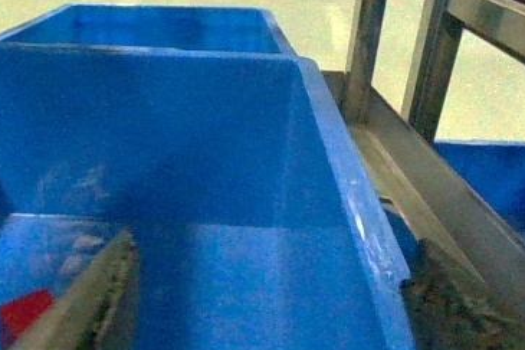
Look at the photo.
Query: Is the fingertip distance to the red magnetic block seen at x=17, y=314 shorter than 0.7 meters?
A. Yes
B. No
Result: A.
